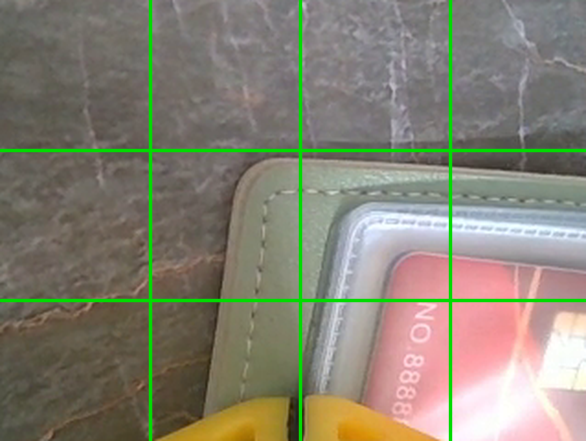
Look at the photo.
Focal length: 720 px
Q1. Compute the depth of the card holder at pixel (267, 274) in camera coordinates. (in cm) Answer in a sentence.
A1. I'd estimate 8.7 centimeters.

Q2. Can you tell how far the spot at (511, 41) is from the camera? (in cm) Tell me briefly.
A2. 9.4 centimeters from the camera.

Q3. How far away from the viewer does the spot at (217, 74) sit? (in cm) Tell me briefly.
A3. Depth: 7.7 centimeters.

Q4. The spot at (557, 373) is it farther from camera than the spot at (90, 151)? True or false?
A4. true

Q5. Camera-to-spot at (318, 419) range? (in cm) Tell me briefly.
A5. Maybe 8.4 centimeters.

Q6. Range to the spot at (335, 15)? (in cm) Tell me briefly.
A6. 8.1 centimeters.

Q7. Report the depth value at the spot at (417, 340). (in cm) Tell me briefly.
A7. 9.2 centimeters or so.

